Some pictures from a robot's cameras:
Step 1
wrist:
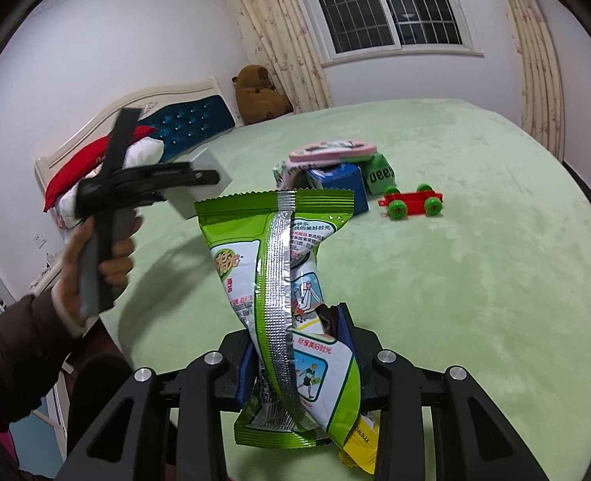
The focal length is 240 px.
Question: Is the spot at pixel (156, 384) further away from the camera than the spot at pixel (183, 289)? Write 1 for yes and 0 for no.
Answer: 0

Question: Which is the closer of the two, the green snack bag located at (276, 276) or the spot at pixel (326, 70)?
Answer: green snack bag located at (276, 276)

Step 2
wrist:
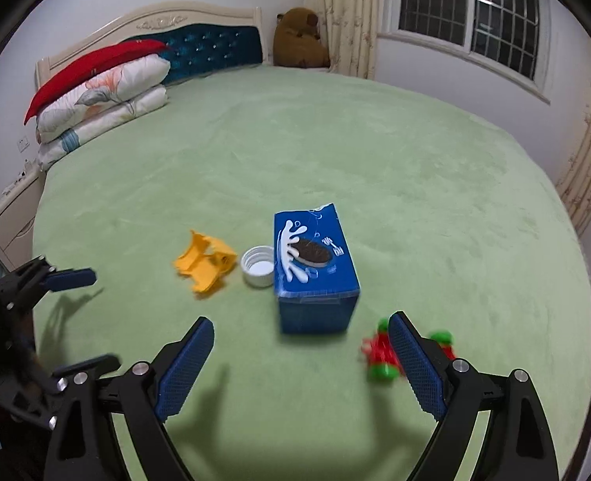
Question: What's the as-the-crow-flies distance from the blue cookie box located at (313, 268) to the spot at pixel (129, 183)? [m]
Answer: 0.382

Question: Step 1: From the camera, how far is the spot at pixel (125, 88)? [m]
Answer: 1.230

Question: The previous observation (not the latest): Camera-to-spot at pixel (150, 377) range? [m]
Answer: 0.059

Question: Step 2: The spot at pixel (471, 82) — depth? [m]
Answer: 1.157

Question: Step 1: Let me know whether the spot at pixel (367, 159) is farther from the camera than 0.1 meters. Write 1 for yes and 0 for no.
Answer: 1

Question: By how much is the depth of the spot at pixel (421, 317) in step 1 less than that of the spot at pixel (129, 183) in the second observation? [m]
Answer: 0.192

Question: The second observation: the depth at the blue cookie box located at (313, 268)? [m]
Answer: 0.143

